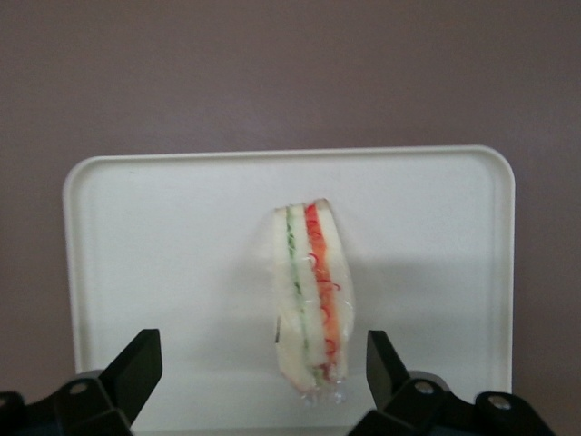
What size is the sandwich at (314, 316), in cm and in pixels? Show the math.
Physical span ~ 14.4 cm
Opposite edges: (308, 203), (319, 394)
Apparent span = sqrt((319 - 308)**2 + (394 - 203)**2) = 191 px
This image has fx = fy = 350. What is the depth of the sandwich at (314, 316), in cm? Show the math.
Distance from the camera = focal length * physical span / apparent span = 350 * 14.4 / 191 = 26.4 cm
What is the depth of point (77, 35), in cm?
29.6
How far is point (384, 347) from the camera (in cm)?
13.0
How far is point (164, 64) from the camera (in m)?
0.297
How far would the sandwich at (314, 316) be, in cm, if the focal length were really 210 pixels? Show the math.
Distance from the camera = focal length * physical span / apparent span = 210 * 14.4 / 191 = 15.8 cm
